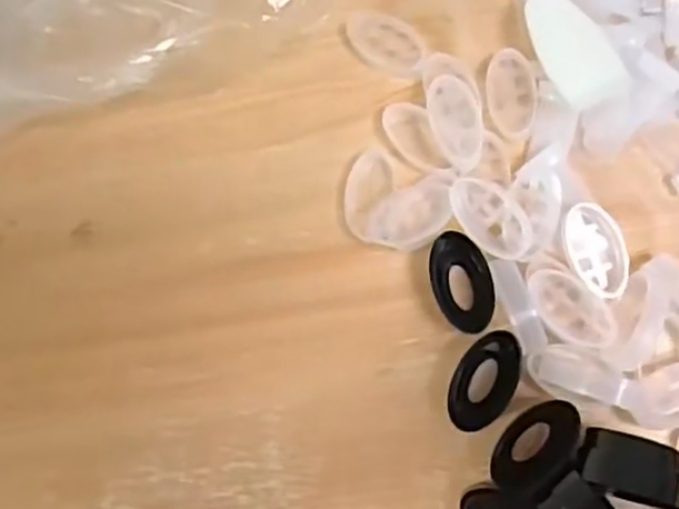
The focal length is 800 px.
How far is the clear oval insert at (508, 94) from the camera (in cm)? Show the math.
Endpoints: (511, 47), (511, 140)
Real size ≈ 3.3 cm
Size in the image = 140 - 47 = 93 px
Distance from the camera = focal length * real size / size in the image = 800 * 3.3 / 93 = 28.4 cm
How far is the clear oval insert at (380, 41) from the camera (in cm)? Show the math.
Endpoints: (345, 23), (421, 62)
Real size ≈ 3.2 cm
Size in the image = sqrt((421 - 345)^2 + (62 - 23)^2) = 85 px
Distance from the camera = focal length * real size / size in the image = 800 * 3.2 / 85 = 30.1 cm
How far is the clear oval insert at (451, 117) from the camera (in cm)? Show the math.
Endpoints: (446, 74), (467, 172)
Real size ≈ 3.5 cm
Size in the image = sqrt((467 - 446)^2 + (172 - 74)^2) = 100 px
Distance from the camera = focal length * real size / size in the image = 800 * 3.5 / 100 = 28.0 cm
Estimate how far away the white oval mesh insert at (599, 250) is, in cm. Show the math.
Endpoints: (580, 202), (612, 299)
Real size ≈ 3.5 cm
Size in the image = sqrt((612 - 580)^2 + (299 - 202)^2) = 102 px
Distance from the camera = focal length * real size / size in the image = 800 * 3.5 / 102 = 27.5 cm
